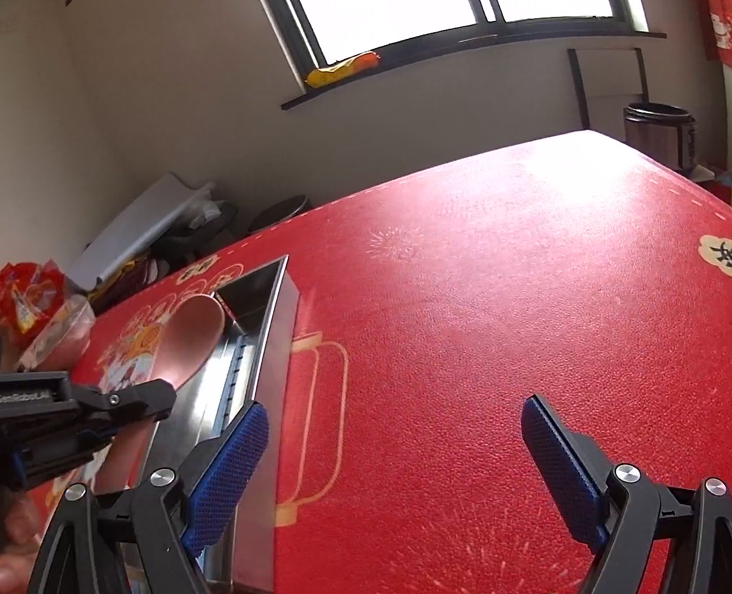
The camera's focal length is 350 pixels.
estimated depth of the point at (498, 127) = 1073 mm
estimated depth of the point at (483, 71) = 965 mm
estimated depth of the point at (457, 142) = 1117 mm
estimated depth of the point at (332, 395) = 220 mm
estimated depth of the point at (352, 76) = 994 mm
